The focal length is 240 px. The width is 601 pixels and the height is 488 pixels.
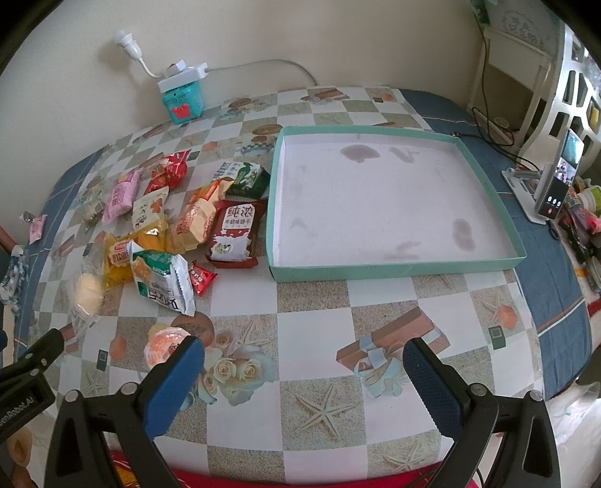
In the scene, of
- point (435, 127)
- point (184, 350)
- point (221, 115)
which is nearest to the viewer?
point (184, 350)

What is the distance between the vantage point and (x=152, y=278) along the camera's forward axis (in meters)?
0.190

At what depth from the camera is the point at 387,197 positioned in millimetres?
272

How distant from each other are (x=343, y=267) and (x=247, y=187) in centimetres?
15.0

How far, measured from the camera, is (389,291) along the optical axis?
0.692 ft

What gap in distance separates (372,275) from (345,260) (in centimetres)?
3.1

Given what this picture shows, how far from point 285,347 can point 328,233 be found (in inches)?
4.82

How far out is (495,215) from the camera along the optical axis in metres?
0.241

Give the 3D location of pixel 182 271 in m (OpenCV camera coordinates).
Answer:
(-0.103, 0.022, 0.190)

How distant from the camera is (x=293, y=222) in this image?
10.21 inches

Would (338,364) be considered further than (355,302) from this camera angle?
No

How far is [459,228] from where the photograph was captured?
0.241m

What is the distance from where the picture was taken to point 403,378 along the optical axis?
0.526ft

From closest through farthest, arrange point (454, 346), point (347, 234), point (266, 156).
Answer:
point (454, 346) < point (347, 234) < point (266, 156)

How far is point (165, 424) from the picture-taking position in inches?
2.21

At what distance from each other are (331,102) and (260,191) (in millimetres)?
299

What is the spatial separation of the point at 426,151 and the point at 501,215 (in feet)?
0.515

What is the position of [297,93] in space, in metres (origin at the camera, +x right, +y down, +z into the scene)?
(-0.008, -0.339, 0.462)

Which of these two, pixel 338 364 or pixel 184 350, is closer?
pixel 184 350

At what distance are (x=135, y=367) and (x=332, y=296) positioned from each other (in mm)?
218

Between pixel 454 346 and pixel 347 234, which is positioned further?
pixel 347 234

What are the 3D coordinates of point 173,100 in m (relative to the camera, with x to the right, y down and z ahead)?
(-0.276, -0.324, 0.402)

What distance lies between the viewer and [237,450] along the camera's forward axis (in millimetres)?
135
